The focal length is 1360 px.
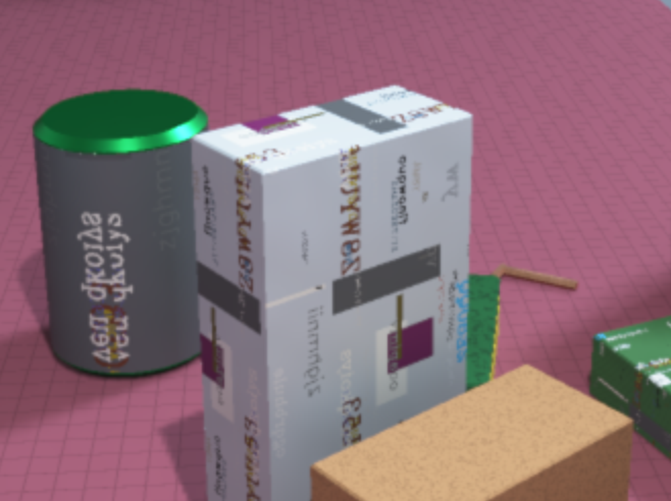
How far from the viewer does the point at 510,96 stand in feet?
3.093

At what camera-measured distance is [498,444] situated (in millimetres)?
423

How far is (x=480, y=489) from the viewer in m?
0.402

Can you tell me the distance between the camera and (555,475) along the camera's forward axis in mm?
417

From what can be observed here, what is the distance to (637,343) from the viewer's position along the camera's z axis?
0.562m

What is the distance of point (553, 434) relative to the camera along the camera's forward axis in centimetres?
42.7

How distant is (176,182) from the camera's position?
56.8 cm

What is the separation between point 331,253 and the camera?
422 millimetres

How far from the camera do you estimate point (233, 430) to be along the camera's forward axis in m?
0.451
